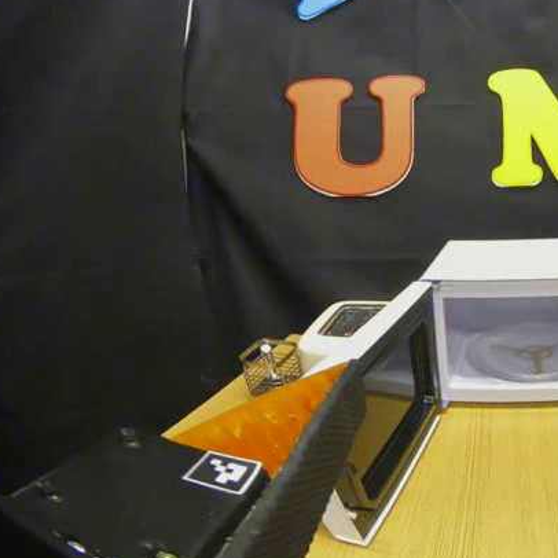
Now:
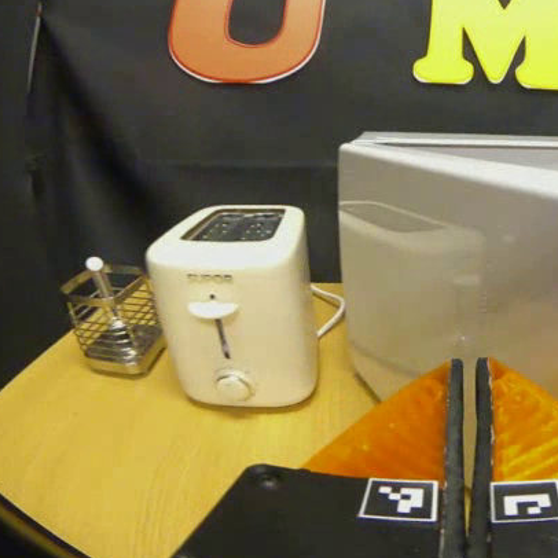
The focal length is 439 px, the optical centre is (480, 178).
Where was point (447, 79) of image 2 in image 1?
[521, 182]
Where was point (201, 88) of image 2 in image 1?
[326, 201]
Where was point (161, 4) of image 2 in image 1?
[283, 132]
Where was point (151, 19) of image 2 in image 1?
[277, 144]
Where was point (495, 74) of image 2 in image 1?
out of view
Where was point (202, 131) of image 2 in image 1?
[330, 231]
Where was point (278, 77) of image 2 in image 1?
[385, 190]
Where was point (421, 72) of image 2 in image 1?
[498, 178]
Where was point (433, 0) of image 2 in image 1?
[503, 112]
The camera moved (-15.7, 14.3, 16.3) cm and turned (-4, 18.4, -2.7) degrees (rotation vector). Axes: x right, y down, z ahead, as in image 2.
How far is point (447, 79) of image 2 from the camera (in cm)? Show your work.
In image 1: (521, 182)
Lens distortion: too large to triangulate
Depth by eye ≈ 81.0 cm
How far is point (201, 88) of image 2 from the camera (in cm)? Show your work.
In image 1: (326, 201)
Lens distortion: too large to triangulate
Depth by eye ≈ 63.0 cm
